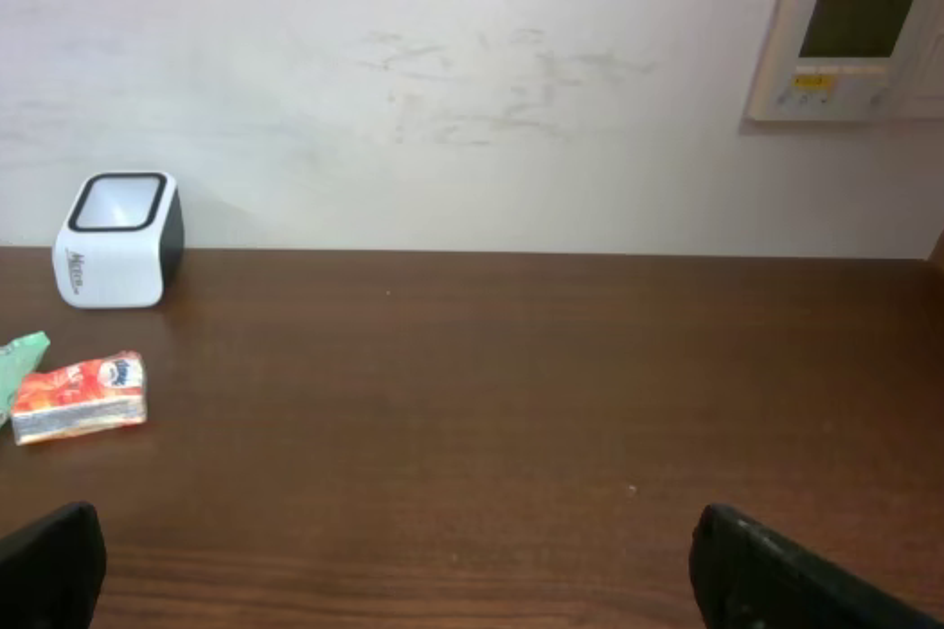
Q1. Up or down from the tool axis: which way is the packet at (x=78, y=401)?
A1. Down.

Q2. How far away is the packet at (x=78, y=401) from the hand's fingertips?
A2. ~32.3 cm.

